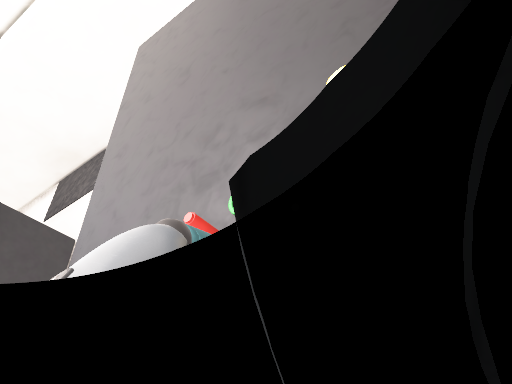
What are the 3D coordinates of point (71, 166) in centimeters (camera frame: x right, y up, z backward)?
(-180.9, 25.0, -364.6)

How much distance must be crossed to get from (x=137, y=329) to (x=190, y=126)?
2.678 ft

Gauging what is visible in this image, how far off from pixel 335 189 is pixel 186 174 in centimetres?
70.5

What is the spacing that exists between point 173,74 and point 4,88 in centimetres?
267.8

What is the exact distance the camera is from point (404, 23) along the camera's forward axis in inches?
0.71

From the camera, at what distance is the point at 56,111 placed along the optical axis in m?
3.171

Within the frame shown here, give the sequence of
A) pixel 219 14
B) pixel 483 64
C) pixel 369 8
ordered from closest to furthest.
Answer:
pixel 483 64 → pixel 369 8 → pixel 219 14

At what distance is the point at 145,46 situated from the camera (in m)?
1.392

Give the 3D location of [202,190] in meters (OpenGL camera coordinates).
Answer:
(-0.094, 0.003, -0.650)

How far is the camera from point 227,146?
26.72 inches

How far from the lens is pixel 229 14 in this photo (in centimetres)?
104.4

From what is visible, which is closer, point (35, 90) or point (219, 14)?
point (219, 14)

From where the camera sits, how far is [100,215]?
2.751 ft

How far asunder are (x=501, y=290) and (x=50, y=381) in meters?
0.033

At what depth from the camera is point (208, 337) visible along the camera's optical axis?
0.076 ft

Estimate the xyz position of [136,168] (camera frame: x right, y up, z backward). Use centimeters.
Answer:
(-27.6, 5.4, -86.0)

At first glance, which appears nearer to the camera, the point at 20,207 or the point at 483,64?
the point at 483,64

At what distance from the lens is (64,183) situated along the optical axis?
3689 mm

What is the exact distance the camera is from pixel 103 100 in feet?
10.229

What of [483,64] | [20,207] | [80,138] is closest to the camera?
[483,64]

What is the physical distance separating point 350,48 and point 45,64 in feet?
9.675

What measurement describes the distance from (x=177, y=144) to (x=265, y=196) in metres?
0.805

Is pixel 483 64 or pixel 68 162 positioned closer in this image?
pixel 483 64
